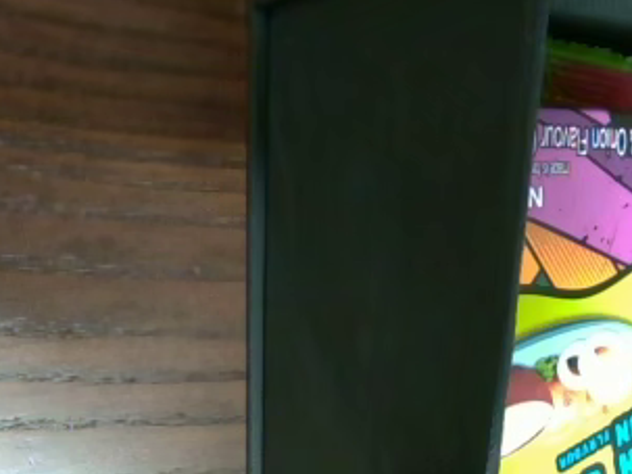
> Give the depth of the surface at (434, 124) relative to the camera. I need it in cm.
8.9 cm
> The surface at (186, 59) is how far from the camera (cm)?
13.4 cm
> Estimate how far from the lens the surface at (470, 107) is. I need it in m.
0.082 m
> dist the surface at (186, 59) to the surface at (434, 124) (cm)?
6.3 cm
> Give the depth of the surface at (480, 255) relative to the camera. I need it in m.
0.080 m
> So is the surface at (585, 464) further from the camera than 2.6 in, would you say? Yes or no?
yes
